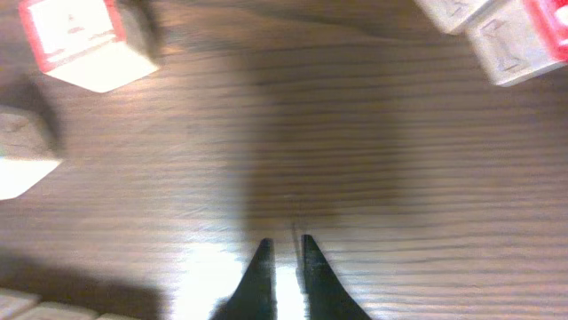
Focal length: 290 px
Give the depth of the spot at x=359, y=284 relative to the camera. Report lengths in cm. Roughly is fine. 13 centimetres
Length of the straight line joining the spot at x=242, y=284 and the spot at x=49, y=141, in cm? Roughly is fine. 13 centimetres
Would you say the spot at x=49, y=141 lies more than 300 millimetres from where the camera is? No
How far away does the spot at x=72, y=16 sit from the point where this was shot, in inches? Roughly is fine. 4 inches
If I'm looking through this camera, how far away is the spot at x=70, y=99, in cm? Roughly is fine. 14 centimetres
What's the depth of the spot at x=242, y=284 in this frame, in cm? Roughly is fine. 7 centimetres
